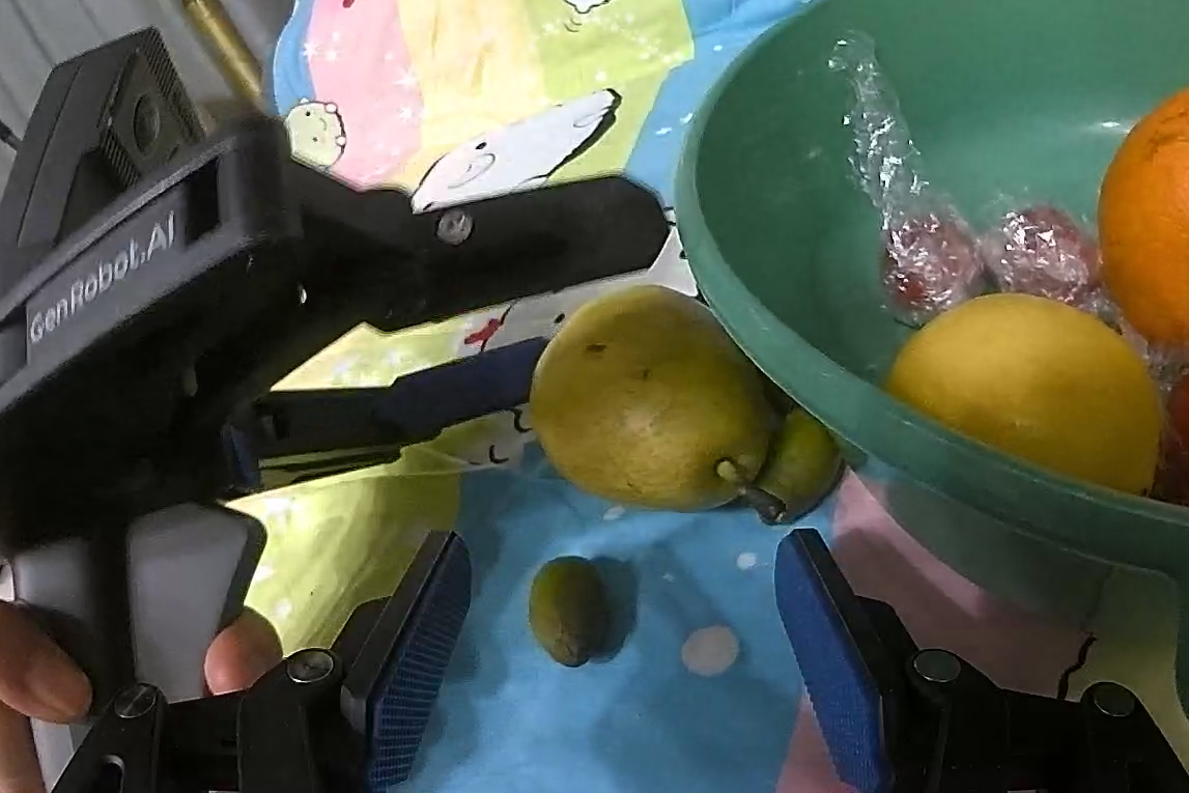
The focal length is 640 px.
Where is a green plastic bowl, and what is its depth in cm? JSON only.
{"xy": [1024, 53], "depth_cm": 15.9}
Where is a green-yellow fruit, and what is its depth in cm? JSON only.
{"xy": [644, 394], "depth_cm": 13.0}
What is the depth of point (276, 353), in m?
0.095
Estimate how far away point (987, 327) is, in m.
0.096
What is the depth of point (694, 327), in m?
0.138
